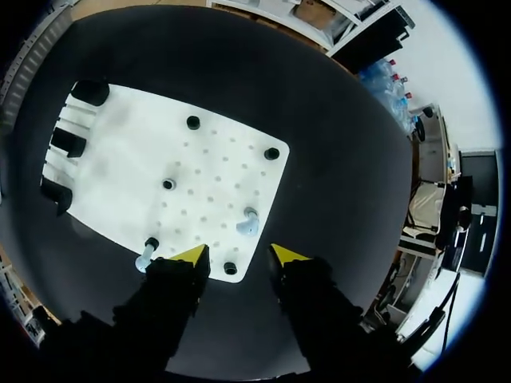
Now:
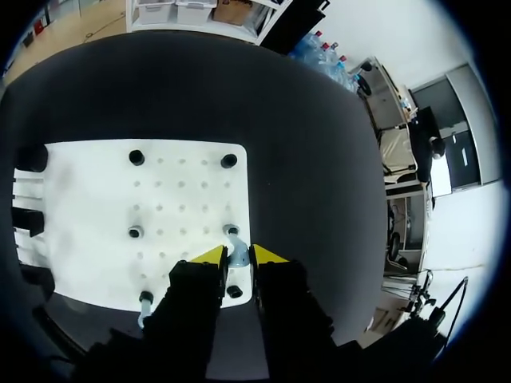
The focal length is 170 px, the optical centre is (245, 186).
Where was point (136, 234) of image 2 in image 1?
[169, 186]
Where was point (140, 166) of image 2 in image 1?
[193, 130]
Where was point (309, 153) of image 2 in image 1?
[344, 174]
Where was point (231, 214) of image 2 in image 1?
[257, 200]
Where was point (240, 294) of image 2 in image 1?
[235, 272]
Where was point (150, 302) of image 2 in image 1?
[153, 249]
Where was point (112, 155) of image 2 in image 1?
[172, 113]
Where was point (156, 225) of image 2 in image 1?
[189, 185]
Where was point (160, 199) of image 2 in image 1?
[201, 165]
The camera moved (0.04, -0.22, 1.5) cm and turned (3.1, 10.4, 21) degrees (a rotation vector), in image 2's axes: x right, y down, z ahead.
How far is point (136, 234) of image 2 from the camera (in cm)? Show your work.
Match in image 1: (169, 186)
Lens distortion: too large to triangulate
Depth by eye ≈ 10.5 cm
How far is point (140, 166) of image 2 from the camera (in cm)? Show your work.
Match in image 1: (193, 130)
Lens distortion: too large to triangulate
Depth by eye ≈ 12.1 cm
